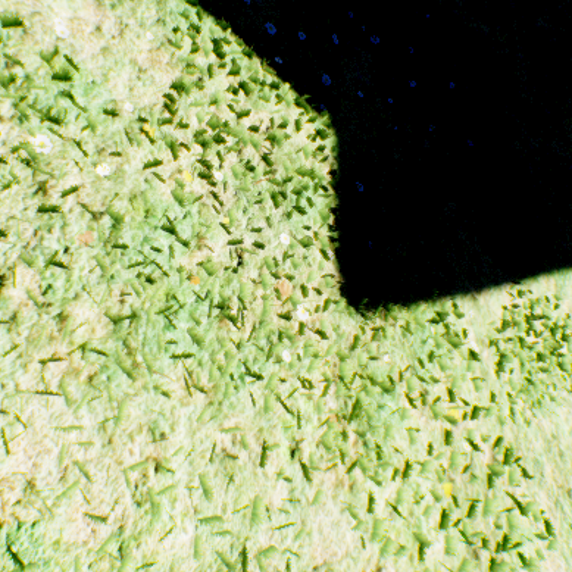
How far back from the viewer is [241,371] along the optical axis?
8.47 feet

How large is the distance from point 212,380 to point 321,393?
69 cm

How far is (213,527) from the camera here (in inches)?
92.3

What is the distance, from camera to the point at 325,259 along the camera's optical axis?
124 inches

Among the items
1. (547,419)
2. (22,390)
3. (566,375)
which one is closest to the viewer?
(22,390)

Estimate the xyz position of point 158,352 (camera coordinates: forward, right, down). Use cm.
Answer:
(235, -64, 32)

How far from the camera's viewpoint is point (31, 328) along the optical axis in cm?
205

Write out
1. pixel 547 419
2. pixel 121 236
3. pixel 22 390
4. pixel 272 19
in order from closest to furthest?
pixel 22 390, pixel 121 236, pixel 272 19, pixel 547 419

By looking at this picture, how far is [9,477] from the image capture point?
6.27 feet

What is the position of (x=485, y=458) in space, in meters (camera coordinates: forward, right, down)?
(3.64, 1.39, 1.18)

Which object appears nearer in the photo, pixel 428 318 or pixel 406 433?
pixel 406 433

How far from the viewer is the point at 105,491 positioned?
210 cm

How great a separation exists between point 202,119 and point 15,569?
229 centimetres

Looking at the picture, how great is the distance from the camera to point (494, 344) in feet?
13.9

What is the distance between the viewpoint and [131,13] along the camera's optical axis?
2.73 m

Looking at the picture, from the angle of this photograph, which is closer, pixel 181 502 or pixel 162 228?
pixel 181 502

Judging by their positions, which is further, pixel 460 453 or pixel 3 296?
pixel 460 453

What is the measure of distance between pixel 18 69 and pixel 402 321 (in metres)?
2.94

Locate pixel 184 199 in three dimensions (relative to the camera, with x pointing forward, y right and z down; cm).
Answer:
(251, -57, -49)

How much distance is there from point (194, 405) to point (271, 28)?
9.23 ft

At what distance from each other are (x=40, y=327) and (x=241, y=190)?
1.33 m

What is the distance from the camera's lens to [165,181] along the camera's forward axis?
98.0 inches

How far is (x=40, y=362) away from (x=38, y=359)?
0.05 m
